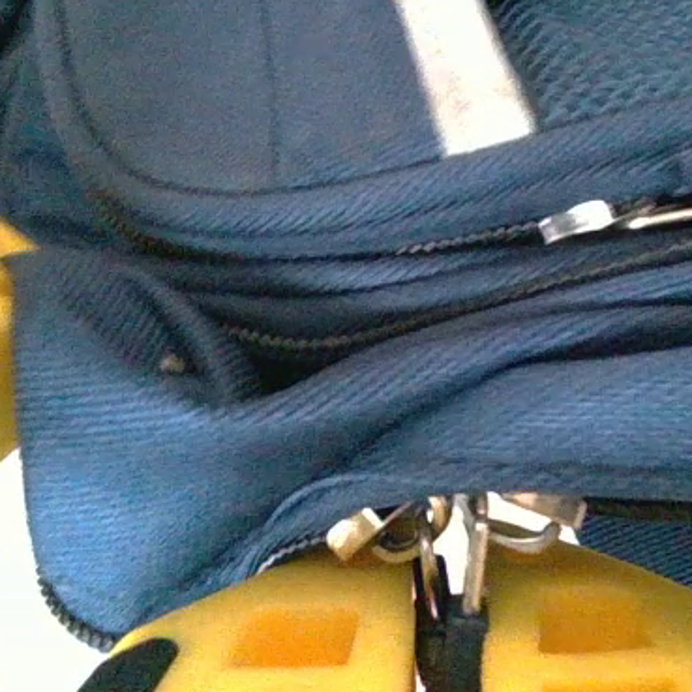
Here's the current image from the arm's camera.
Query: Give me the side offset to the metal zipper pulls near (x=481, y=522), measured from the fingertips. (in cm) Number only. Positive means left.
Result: -0.4
